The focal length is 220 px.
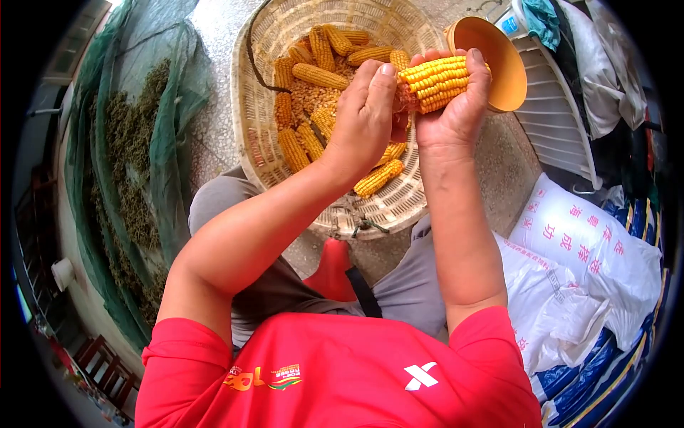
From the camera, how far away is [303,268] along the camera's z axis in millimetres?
783

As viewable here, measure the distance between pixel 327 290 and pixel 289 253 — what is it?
0.942ft

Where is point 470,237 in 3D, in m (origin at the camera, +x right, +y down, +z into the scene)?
(0.141, 0.022, 0.214)

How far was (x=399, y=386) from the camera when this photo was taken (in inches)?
6.56

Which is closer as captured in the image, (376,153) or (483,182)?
(376,153)

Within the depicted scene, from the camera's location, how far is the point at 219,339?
16.2 cm

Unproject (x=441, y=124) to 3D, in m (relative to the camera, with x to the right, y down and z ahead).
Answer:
(0.098, -0.094, 0.190)

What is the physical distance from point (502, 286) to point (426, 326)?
154mm

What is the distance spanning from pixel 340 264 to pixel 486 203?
2.178 feet

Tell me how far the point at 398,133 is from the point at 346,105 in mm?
70

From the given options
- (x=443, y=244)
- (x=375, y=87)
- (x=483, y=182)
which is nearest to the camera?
(x=375, y=87)

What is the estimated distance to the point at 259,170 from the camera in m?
0.41

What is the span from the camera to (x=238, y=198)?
0.27 m

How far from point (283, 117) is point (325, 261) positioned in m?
0.43

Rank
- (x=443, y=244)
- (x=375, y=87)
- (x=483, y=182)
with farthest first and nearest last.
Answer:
(x=483, y=182), (x=443, y=244), (x=375, y=87)

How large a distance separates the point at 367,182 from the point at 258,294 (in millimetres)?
394

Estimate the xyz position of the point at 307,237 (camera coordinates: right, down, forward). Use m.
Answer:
(-0.127, 0.068, 0.758)

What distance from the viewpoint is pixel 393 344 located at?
23.0 centimetres

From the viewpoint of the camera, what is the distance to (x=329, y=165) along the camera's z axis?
0.20 m

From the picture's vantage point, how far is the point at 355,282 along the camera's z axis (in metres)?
0.47

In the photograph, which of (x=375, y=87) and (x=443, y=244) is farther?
(x=443, y=244)

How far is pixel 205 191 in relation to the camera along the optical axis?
249 mm
